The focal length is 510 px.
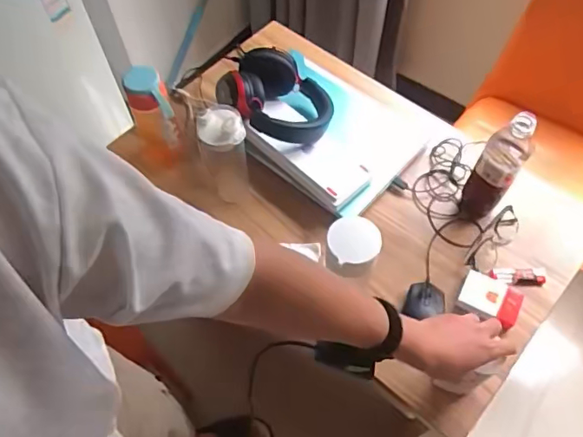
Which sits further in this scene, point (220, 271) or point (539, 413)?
point (539, 413)

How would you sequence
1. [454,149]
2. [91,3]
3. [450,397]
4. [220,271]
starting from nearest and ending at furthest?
[220,271] → [450,397] → [454,149] → [91,3]

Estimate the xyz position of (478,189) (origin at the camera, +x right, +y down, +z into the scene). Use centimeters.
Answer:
(36.7, -5.7, 100.3)

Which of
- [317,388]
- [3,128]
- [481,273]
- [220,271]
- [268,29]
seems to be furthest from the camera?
[317,388]

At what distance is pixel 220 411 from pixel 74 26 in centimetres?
109.8

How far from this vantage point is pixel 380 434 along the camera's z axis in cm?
132.4

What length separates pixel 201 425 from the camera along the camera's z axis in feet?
4.581

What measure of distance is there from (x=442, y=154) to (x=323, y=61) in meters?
0.339

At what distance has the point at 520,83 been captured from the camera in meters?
1.394

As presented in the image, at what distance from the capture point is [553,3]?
1207 millimetres

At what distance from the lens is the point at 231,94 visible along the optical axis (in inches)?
36.02

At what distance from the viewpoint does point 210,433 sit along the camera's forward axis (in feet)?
4.493

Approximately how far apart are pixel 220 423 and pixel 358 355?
990 millimetres

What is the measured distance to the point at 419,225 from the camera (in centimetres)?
89.4

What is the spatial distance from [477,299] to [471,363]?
22.3 centimetres

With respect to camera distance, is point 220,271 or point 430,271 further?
point 430,271

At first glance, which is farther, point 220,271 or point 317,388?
point 317,388

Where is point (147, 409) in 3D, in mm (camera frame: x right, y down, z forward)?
(-208, 276, 738)

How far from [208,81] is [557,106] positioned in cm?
93.9

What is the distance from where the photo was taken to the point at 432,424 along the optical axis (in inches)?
28.52

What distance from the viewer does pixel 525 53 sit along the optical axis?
1.337m

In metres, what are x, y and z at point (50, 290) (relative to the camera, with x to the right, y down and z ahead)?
(-0.133, 0.039, 0.282)

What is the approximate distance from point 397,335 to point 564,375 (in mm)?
1825
